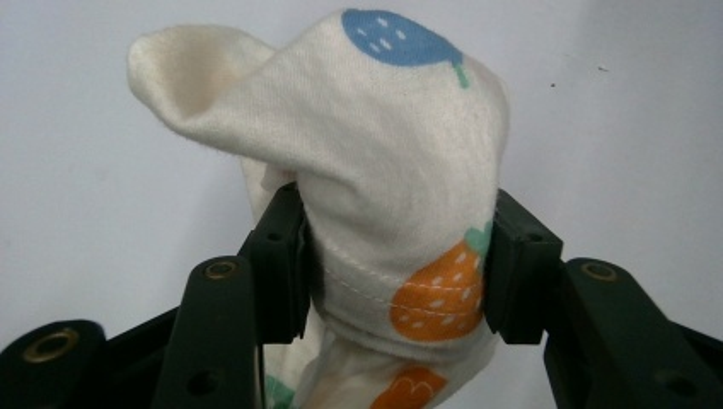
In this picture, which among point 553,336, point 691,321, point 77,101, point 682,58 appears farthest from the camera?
point 77,101

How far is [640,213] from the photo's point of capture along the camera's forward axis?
6.72 inches

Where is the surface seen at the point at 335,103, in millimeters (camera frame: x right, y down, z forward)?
(-6, -22, 79)

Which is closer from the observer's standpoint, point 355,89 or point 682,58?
point 355,89

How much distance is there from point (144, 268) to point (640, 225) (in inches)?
9.51

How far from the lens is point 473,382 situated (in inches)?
6.43

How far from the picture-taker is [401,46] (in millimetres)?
78

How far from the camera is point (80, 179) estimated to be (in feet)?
0.659

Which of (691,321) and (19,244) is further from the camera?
(19,244)

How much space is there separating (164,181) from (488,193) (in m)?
0.175

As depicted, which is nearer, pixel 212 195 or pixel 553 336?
pixel 553 336

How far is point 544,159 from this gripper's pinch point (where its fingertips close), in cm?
10.8

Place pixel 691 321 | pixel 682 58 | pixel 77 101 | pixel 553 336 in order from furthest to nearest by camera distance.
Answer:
pixel 77 101 → pixel 682 58 → pixel 691 321 → pixel 553 336

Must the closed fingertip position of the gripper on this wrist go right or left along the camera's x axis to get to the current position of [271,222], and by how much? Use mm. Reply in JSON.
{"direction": "left", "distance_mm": 31}

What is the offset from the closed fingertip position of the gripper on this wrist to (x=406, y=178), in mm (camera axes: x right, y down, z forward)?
(0, -8, -32)

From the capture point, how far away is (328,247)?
8.6cm

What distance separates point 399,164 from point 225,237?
13.5 cm

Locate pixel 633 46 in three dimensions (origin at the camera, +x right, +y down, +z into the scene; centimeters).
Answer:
(13.8, -8.1, 18.7)

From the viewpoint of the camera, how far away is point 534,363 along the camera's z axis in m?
0.163

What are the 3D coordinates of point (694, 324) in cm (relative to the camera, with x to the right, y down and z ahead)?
(14.5, 5.2, 16.0)

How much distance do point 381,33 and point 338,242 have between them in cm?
4.7

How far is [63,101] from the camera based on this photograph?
8.33 inches

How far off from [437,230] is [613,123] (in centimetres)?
15.2

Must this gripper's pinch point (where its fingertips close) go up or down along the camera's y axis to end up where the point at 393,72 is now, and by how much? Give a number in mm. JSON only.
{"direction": "up", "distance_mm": 30}

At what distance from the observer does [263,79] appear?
7.8 centimetres

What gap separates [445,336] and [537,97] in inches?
5.83

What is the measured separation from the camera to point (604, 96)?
0.601ft
